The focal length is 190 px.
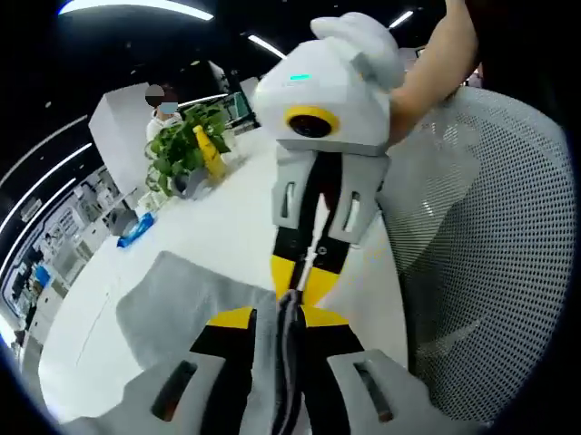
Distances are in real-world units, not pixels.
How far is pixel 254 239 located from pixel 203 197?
1.108 ft

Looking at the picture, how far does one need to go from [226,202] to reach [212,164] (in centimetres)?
22.6

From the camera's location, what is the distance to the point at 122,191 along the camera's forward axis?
2.691 m

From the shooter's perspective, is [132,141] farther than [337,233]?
Yes

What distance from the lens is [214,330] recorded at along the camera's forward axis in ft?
0.257

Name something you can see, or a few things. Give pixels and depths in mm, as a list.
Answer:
- yellow bottle (211, 153): 595 mm
- towel (178, 299): 239 mm
- potted plant (182, 149): 562 mm

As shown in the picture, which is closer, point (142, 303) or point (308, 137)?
point (308, 137)

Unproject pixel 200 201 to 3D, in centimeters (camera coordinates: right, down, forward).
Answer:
(-25.0, -5.5, 54.1)

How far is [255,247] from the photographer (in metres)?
0.288

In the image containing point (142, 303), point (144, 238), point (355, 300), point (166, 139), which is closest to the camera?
point (355, 300)

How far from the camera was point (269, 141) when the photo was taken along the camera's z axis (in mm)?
898

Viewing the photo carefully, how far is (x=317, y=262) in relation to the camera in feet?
0.436

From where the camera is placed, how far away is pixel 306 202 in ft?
0.471

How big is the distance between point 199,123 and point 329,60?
0.668 metres

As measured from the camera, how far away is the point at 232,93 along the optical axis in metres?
1.637

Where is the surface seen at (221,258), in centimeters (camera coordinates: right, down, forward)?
(-9.7, 6.2, 29.1)

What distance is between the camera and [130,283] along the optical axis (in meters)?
0.314

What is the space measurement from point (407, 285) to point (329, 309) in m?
0.087
